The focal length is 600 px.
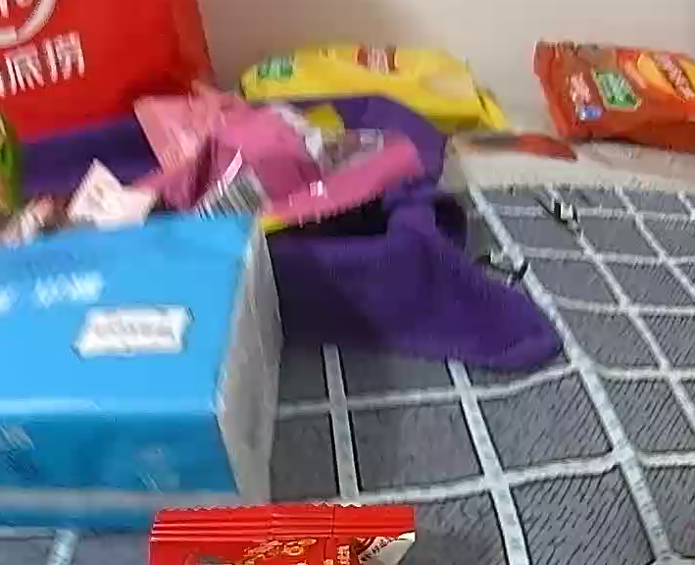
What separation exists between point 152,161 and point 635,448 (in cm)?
32.7

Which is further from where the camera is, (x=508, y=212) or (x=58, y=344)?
(x=508, y=212)

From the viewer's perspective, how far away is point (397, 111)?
35.3 centimetres

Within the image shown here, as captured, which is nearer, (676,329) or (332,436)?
(332,436)

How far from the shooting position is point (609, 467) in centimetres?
16.2

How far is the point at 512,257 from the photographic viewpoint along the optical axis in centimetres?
25.6

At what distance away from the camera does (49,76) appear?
36.5 cm

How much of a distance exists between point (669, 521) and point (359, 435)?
0.321 feet

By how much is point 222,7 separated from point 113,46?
0.14m

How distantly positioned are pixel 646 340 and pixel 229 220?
0.518 ft

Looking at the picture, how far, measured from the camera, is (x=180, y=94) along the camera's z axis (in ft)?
1.26

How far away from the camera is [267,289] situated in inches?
7.18

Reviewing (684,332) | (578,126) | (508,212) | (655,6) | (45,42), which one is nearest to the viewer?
(684,332)

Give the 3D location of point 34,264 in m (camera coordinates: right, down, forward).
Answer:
(-0.092, -0.010, 0.165)

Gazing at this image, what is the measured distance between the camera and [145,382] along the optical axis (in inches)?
4.89

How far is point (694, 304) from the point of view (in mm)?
236

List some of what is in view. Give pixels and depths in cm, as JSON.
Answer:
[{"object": "blue box", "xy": [42, 381], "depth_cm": 12.6}]

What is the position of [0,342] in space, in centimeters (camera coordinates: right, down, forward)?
(-8.9, 1.1, 13.7)
